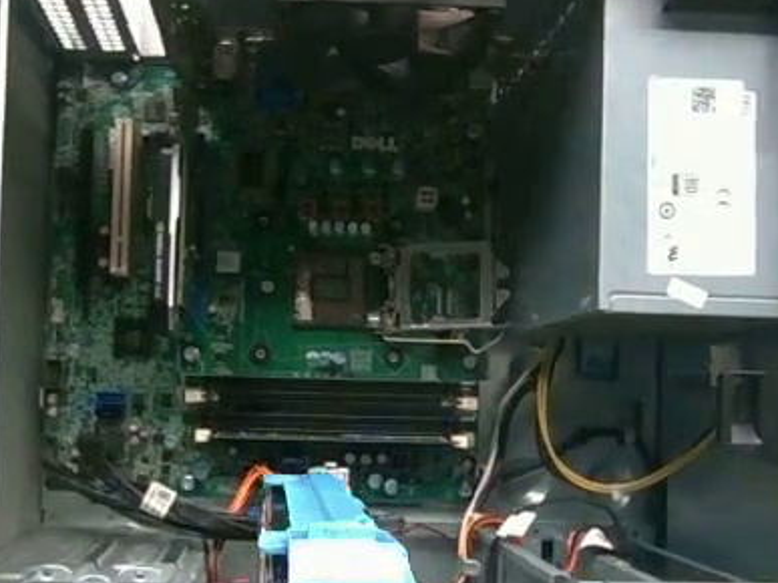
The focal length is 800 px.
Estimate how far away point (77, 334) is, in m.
0.448
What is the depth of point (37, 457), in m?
0.440
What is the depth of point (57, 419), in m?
0.445
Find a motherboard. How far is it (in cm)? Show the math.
Position in the image: (278, 276)
Edge pixels: (52, 275), (503, 303)
Size in the image = sqrt((503 - 52)^2 + (303 - 275)^2) = 452 px
Real size: about 24.9 cm
Depth = focal length * real size / size in the image = 800 * 24.9 / 452 = 44.1 cm
